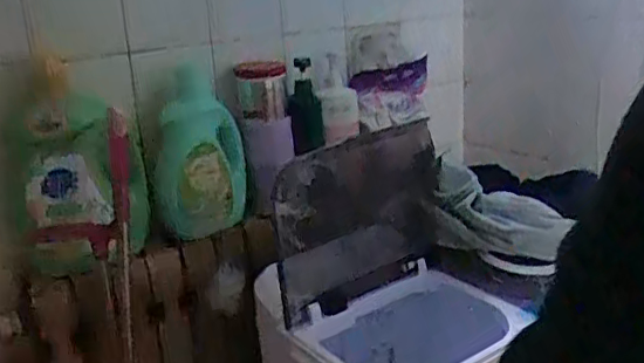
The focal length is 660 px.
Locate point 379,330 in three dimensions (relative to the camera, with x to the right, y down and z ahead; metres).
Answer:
(0.100, 0.256, 1.134)

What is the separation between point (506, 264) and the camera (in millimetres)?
1112

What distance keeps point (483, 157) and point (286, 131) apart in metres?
0.55

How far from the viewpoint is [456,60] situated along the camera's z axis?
1678mm

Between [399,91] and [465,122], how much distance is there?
232 millimetres

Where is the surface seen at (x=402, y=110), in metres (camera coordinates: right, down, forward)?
(0.184, -0.163, 1.518)

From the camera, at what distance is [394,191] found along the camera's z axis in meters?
1.28

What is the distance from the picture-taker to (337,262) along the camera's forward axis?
1.25 meters

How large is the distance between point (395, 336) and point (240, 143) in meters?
0.47

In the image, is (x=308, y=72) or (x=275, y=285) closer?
(x=275, y=285)

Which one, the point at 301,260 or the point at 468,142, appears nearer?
the point at 301,260

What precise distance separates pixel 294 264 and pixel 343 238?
126 millimetres

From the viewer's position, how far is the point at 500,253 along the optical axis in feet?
3.62

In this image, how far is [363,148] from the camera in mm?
1121

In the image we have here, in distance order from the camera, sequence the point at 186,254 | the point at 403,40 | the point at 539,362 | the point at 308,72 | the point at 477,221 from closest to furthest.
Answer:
1. the point at 539,362
2. the point at 186,254
3. the point at 477,221
4. the point at 308,72
5. the point at 403,40

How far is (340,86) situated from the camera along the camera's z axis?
61.47 inches

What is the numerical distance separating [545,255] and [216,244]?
55.4cm

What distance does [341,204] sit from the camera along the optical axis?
1.16 metres

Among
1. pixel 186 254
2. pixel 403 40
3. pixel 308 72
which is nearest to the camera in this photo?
pixel 186 254

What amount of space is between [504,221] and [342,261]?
0.32m

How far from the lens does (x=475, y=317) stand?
4.043 feet

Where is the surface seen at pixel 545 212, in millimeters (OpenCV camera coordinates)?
(377, 52, 1116)

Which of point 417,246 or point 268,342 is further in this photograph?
point 417,246
